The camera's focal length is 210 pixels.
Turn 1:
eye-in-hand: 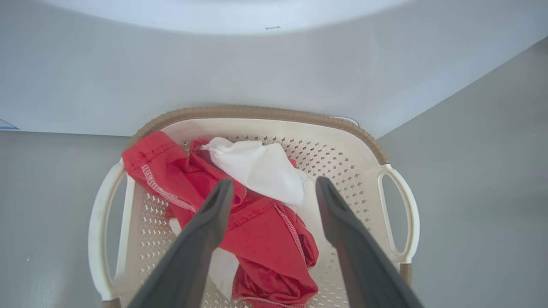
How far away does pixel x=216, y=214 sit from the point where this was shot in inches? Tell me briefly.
The camera is 3.2 in from pixel x=216, y=214.

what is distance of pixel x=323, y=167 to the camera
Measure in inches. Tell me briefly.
About 13.9 in.

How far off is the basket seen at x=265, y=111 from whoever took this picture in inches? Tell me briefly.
9.7 in, roughly.

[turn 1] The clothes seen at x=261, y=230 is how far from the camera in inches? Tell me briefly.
It's about 10.2 in away.

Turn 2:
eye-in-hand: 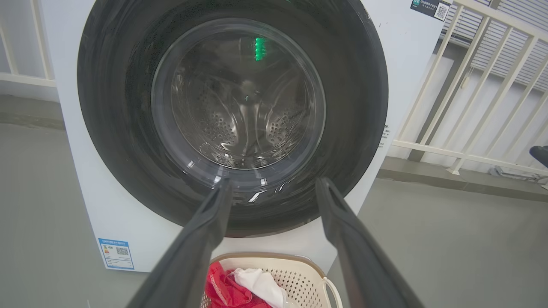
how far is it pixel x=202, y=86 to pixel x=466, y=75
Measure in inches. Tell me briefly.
Looks like 71.2 in.

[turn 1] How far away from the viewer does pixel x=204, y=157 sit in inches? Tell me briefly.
It's 9.7 in away.

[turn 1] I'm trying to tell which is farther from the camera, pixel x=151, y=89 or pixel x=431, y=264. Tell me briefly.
Pixel x=431, y=264, by depth.

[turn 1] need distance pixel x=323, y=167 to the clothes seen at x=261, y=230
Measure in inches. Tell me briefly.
6.1 in

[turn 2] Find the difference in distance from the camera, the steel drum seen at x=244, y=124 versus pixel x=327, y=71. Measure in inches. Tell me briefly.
The steel drum seen at x=244, y=124 is 3.7 in farther back.

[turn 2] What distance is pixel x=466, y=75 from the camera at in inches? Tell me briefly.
Somewhere near 53.6 in.

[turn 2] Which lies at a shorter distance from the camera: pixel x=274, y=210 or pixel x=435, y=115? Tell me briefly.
Looks like pixel x=274, y=210.

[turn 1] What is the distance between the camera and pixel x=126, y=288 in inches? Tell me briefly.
6.8 in from the camera.

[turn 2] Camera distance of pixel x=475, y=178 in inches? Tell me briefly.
About 62.4 in.

